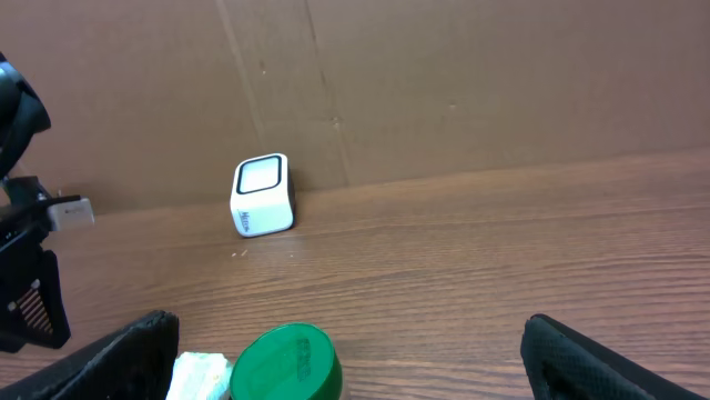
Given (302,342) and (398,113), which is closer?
(302,342)

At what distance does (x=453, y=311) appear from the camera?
0.338 m

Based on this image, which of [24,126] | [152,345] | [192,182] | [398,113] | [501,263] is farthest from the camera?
[192,182]

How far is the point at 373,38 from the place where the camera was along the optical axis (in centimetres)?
53.7

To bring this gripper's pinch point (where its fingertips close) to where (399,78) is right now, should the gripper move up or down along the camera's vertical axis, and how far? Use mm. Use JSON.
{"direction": "up", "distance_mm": 221}

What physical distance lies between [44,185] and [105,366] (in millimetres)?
1019

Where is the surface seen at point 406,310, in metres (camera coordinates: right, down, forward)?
(0.054, 0.109, 0.352)

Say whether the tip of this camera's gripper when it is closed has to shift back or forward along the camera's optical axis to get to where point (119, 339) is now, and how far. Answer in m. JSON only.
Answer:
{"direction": "back", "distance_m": 0.021}

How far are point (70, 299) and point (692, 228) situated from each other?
0.766m

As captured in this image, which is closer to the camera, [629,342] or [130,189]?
[629,342]

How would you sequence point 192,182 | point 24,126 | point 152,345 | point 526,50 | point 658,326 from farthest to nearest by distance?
point 192,182 > point 526,50 > point 658,326 > point 24,126 > point 152,345

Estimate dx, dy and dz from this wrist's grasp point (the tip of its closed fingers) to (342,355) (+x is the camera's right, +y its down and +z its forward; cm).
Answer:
(-0.8, 10.4, 22.5)

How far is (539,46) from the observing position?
0.497m

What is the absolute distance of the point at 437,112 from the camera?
0.569 metres

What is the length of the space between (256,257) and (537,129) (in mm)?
460

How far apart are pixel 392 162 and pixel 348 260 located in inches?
9.31

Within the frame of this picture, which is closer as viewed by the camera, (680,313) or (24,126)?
(24,126)

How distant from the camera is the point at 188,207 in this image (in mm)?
734

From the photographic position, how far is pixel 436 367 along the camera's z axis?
289 millimetres

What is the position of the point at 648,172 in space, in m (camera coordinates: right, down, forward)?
(0.403, -0.035, 0.484)

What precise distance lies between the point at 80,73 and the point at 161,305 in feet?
1.689

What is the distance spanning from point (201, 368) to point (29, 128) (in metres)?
0.224

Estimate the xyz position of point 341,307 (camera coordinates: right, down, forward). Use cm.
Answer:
(-1.1, 11.3, 37.4)

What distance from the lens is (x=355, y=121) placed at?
60.4 cm

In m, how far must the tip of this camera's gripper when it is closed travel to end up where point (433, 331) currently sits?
0.253

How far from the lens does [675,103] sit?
0.495 meters

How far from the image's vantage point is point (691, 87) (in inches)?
18.99
